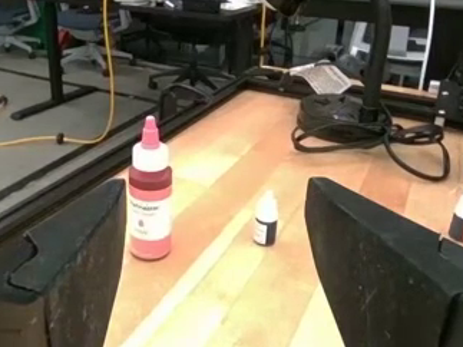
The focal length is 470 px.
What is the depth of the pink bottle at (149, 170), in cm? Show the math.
Real size ≈ 11.7 cm
Opposite edges: (149, 116), (149, 258)
Size in the image = 258 − 116 = 142 px
Depth = focal length × real size / size in the image = 470 × 11.7 / 142 = 38.7 cm
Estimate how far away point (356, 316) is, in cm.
8.3
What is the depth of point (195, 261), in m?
0.383
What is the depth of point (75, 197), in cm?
46.9
